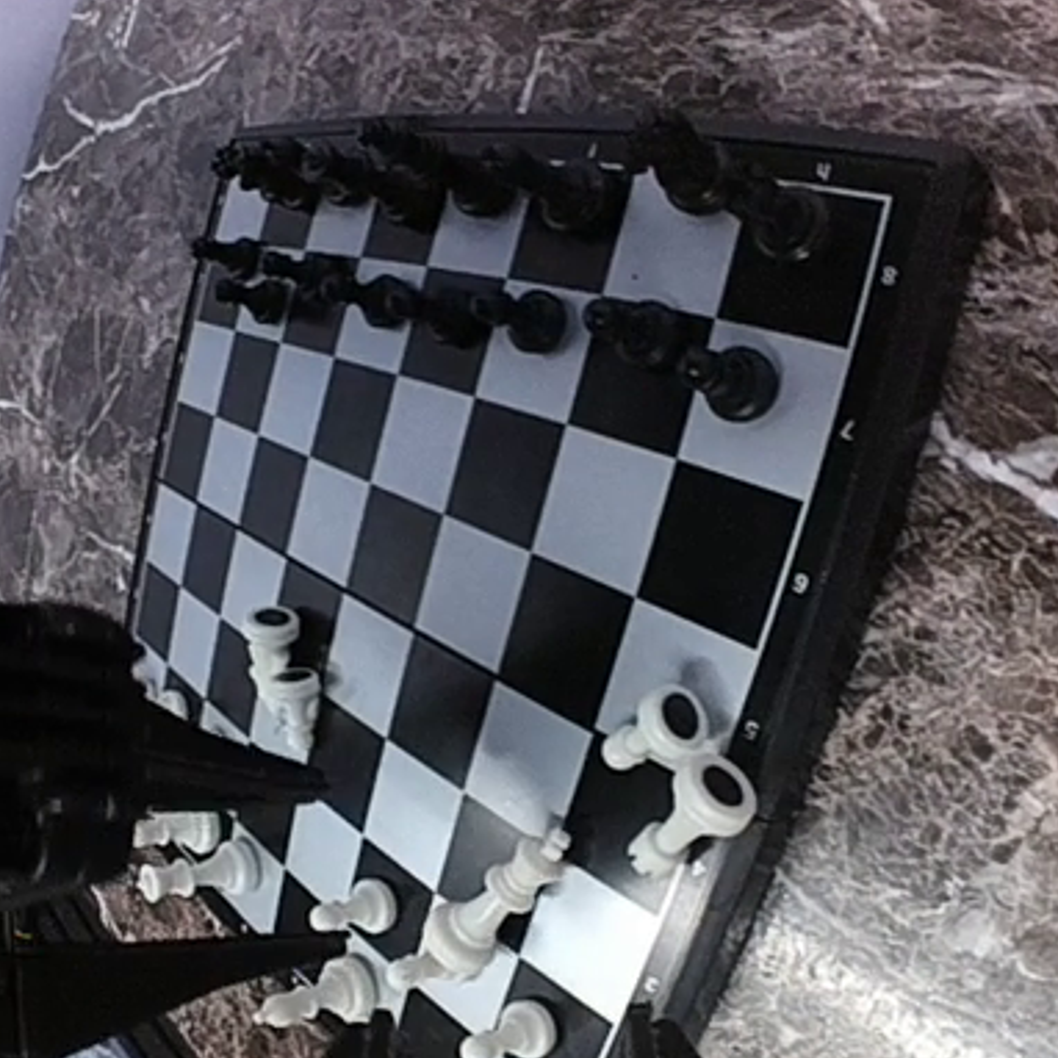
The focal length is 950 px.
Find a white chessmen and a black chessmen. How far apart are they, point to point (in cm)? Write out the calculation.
White chessmen: at (372, 907), depth ≈ 25.4 cm
Black chessmen: at (533, 322), depth ≈ 21.8 cm
Gap in the image plane ≈ 15.8 cm
Depth gap = 25.4 - 21.8 = 3.6 cm
Total distance = √(gap in the image plane² + depth gap²) = √(15.8² + 3.6²) = 16.2 cm
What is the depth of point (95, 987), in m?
0.15
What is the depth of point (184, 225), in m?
0.39
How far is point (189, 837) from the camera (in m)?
0.32
